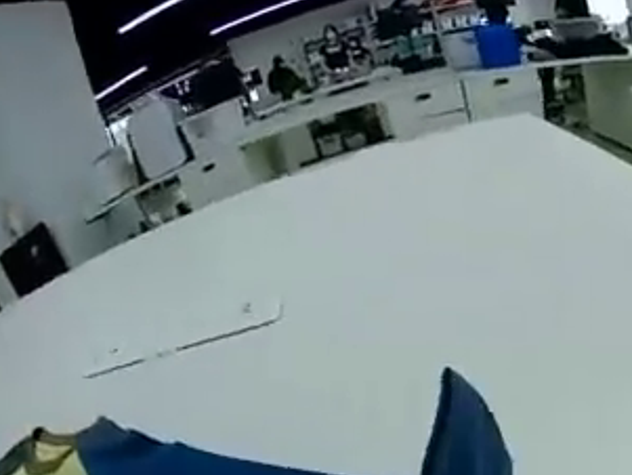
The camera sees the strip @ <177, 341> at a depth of 0.47 m.
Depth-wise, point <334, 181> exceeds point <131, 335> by 0.27 m.
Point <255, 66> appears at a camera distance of 5.87 m.
